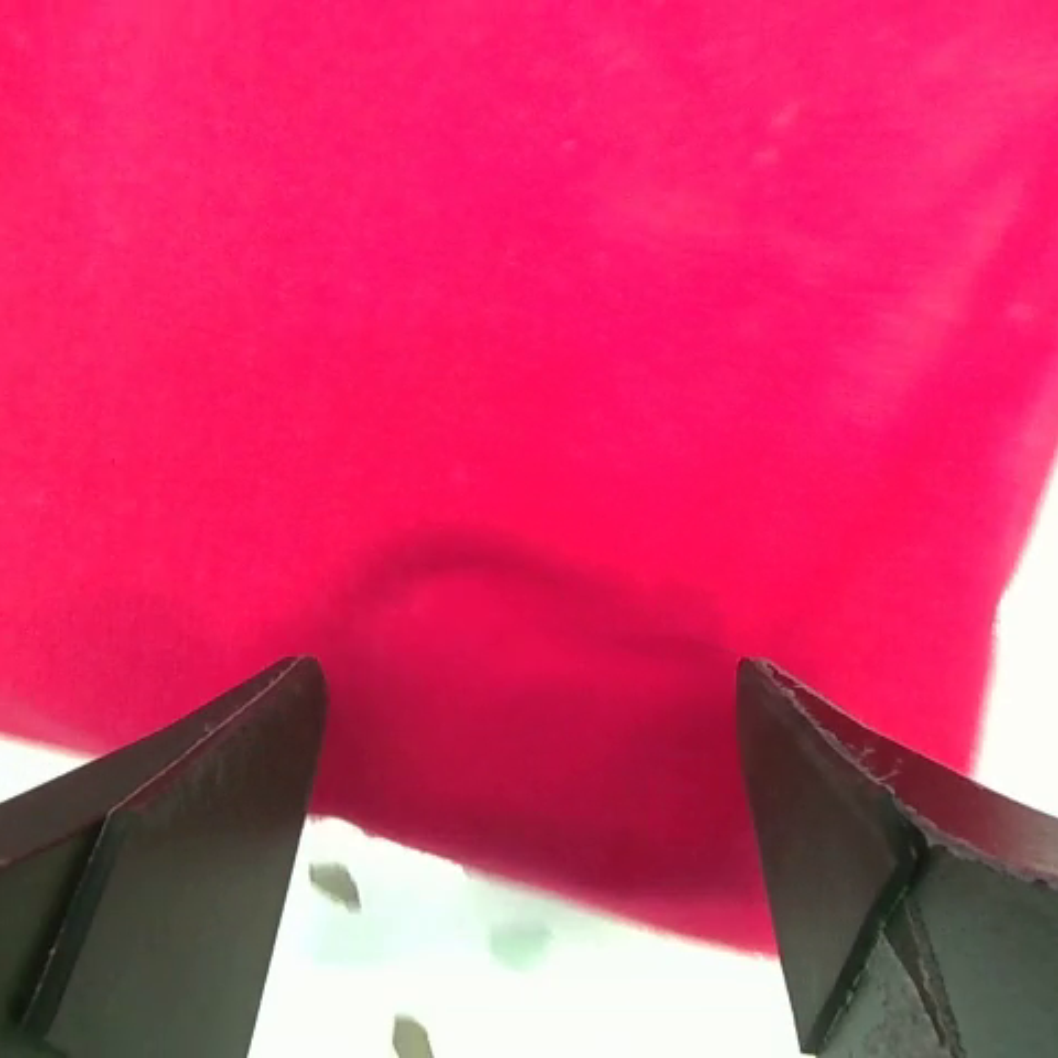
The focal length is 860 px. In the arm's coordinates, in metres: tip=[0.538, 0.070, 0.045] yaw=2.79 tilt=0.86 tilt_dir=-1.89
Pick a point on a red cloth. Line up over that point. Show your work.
Red cloth: at (523, 362)
Spot straight below the gripper: (532, 667)
Error right in the image ~ -0.002 m
Error up in the image ~ 0.059 m
Image right, in the arm's axes = (cos(yaw), sin(yaw)) = (cos(2.79), sin(2.79)) = (-0.939, 0.344)
Image up, in the arm's axes = (-sin(yaw), cos(yaw)) = (-0.344, -0.939)
Move = error right * image right + error up * image up = -0.002 * (-0.939, 0.344) + 0.059 * (-0.344, -0.939) = (-0.018, -0.056) m
Goal = tip + move = (0.538, 0.070) + (-0.018, -0.056) = (0.520, 0.014) m
Length of the move = sqrt((-0.018)**2 + (-0.056)**2) = 0.059 m
Already lined up (within 0.02 m)? 0.059 >= 0.02, so no
